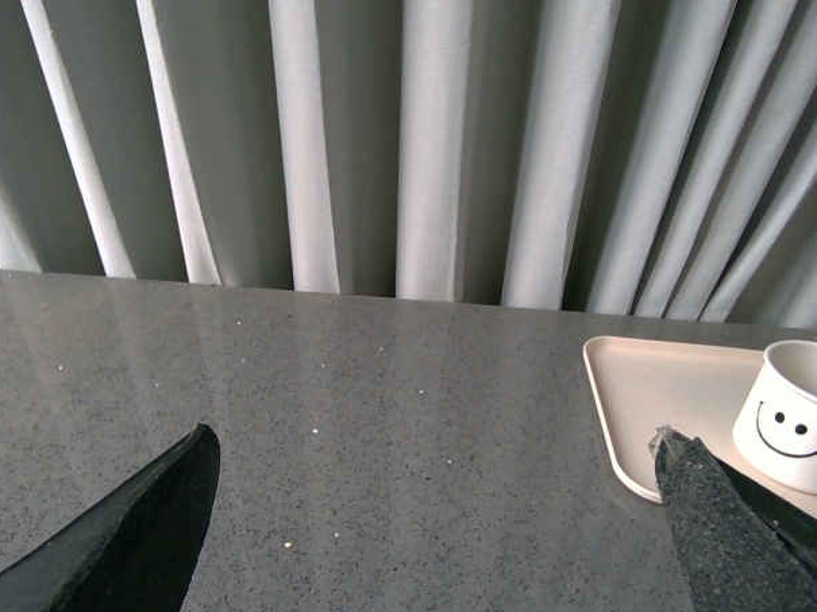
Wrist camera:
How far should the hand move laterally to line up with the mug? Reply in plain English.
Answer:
The lateral shift required before the jaws line up with the mug is 29.0cm to the right.
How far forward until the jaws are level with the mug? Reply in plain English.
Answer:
Along where the gripper points, the separation between its tips and the mug is 23.8cm.
